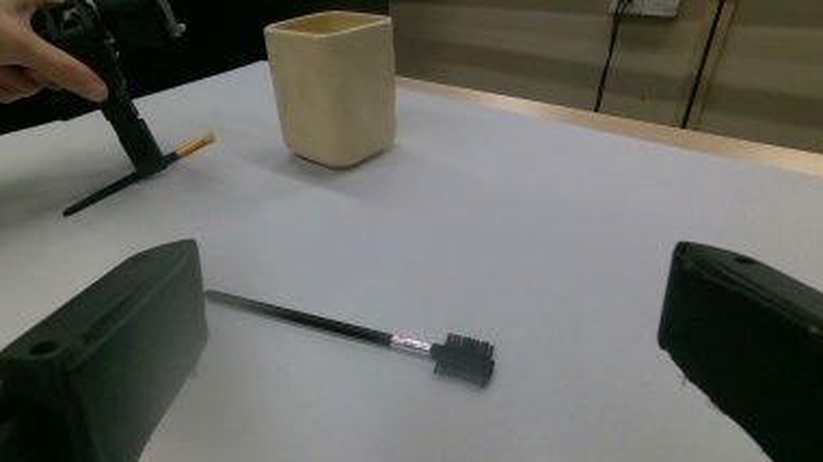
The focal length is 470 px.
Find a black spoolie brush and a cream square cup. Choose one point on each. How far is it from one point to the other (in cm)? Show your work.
Black spoolie brush: pixel (463, 357), depth: about 21.5 cm
Cream square cup: pixel (329, 48), depth: about 33.4 cm
Difference in the image plane: about 20.2 cm
Depth difference = 33.4 - 21.5 = 11.9 cm
Distance = sqrt(difference in the image plane^2 + depth difference^2) = sqrt(20.2^2 + 11.9^2) = 23.4 cm
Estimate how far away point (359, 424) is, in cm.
19.5
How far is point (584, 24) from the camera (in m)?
1.341
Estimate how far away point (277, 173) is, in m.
0.395
